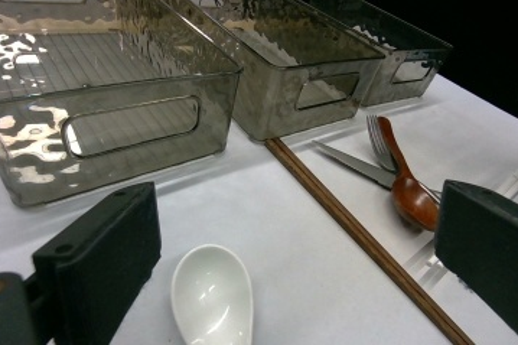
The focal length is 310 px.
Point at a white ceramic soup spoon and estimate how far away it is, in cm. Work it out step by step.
Pixel: (212, 295)
Opposite edges: (170, 294), (251, 294)
Apparent size = 251 - 170 = 81 px
Actual size ≈ 4.3 cm
Distance from the camera = focal length · actual size / apparent size = 310 · 4.3 / 81 = 16.5 cm
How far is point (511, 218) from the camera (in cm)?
6.8
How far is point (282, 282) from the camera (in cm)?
19.5
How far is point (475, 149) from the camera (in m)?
0.390
